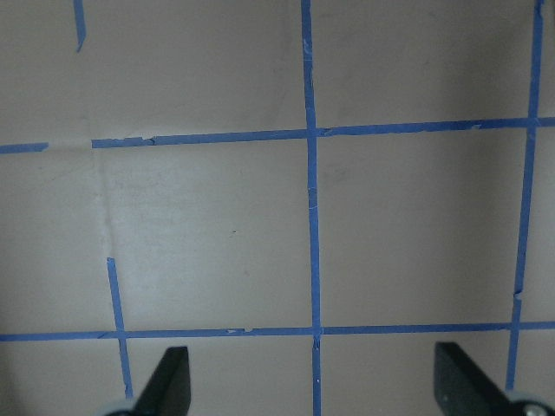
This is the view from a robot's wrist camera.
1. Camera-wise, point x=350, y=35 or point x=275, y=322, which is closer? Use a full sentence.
Looking at point x=350, y=35 and point x=275, y=322, the camera sits closer to point x=350, y=35.
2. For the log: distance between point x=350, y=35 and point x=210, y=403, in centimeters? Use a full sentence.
Measured in 3D, the distance from point x=350, y=35 to point x=210, y=403 is 47.9 cm.
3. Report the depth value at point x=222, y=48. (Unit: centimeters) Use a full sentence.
The distance from the camera to point x=222, y=48 comes out to 43.0 cm.
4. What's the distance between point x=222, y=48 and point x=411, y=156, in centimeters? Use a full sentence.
In the real scene, point x=222, y=48 and point x=411, y=156 are separated by 23.7 cm, point to point.
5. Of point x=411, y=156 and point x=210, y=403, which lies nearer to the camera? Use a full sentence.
Between point x=411, y=156 and point x=210, y=403, the one that comes first in depth is point x=411, y=156.
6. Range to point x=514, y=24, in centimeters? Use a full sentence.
The depth of point x=514, y=24 is 41.2 cm.
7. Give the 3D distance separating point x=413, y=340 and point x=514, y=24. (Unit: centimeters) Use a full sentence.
The estimated distance from point x=514, y=24 to point x=413, y=340 is 37.0 cm.
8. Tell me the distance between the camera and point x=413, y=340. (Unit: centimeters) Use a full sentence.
Point x=413, y=340 appears at a camera distance of 49.1 cm.
